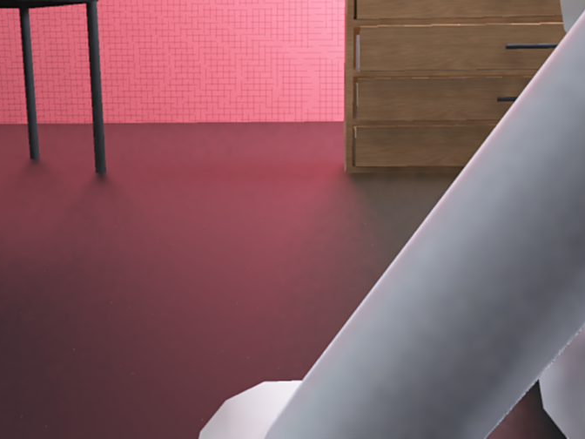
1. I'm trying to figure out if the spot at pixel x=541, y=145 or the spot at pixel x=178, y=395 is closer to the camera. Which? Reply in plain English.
The spot at pixel x=541, y=145 is nearer the lens.
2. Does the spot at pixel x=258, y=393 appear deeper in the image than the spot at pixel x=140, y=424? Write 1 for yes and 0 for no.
0
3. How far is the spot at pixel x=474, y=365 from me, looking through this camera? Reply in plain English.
About 33.8 centimetres.
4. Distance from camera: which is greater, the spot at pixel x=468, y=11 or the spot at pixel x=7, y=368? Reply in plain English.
The spot at pixel x=468, y=11 is the farther one.
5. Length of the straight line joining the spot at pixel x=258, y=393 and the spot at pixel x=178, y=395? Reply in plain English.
I get 33.5 centimetres.
